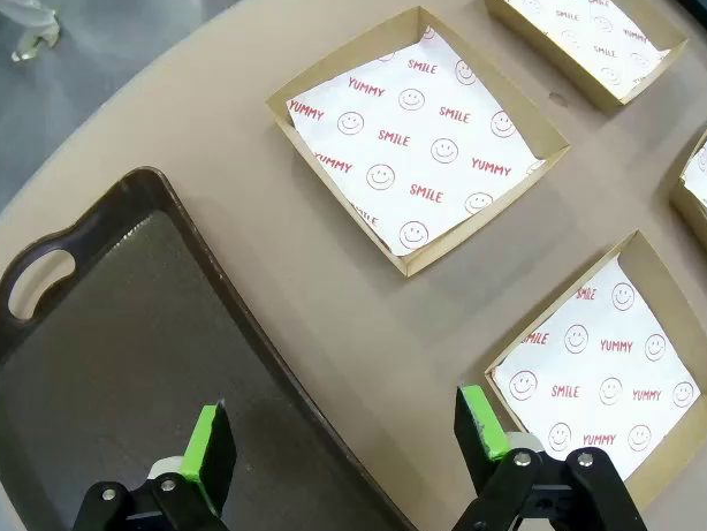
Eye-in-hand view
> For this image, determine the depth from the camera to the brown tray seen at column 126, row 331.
About 25.7 cm.
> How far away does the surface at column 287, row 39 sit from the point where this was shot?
Looks like 29.3 cm.
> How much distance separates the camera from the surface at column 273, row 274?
It's roughly 26.0 cm from the lens.
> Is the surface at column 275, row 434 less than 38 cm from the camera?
Yes
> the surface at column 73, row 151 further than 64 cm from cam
No
